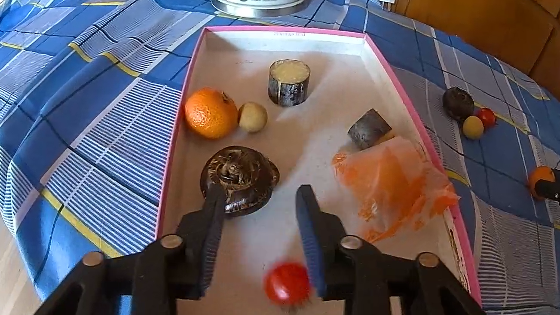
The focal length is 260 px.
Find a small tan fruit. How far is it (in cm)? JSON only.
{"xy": [253, 117], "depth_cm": 19.7}
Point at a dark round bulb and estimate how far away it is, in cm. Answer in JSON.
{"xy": [240, 179], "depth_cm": 15.4}
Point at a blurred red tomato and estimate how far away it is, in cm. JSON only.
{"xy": [286, 282], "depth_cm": 11.8}
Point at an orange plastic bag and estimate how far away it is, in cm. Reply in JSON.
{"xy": [390, 183], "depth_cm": 13.2}
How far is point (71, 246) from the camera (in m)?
0.137
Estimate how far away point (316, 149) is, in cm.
20.2
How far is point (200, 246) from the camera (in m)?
0.075
